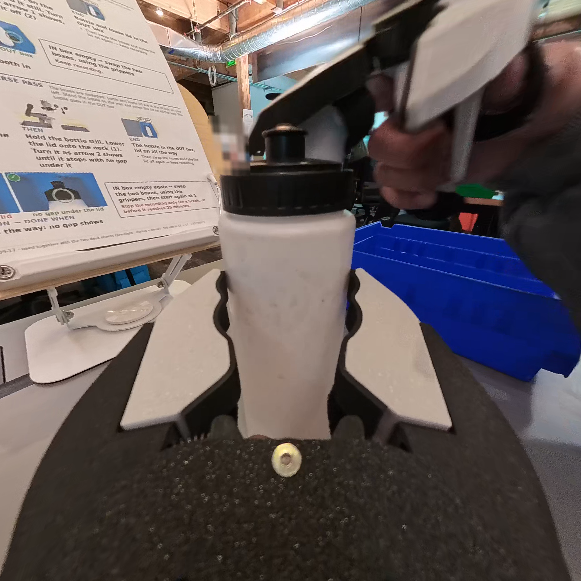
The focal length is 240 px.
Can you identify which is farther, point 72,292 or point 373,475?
point 72,292

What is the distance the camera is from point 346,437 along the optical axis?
5.6 centimetres

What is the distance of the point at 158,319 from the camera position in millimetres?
91

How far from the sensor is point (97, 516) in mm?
42

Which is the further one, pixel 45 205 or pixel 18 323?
pixel 18 323

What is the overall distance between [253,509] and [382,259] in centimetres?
30.3

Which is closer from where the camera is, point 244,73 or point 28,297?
point 28,297

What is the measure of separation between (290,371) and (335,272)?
58 millimetres

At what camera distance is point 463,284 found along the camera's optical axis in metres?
0.26

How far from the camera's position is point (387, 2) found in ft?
10.64

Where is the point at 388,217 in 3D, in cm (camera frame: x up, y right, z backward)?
(61.5, 82.1, -205.0)

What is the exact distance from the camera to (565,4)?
341.1 cm

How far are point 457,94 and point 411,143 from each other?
77mm

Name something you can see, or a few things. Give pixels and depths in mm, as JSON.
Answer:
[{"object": "blue bin", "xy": [455, 283], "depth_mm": 262}, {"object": "white stand", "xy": [67, 356], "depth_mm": 290}, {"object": "white bottle", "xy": [287, 314], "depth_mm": 114}, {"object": "black ribbed lid", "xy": [287, 192], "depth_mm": 94}]

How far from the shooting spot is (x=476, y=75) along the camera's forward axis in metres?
0.07

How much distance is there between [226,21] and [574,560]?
6707mm

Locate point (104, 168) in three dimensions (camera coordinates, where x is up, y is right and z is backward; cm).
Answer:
(13.0, -19.8, -25.9)

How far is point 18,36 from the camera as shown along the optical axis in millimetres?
235
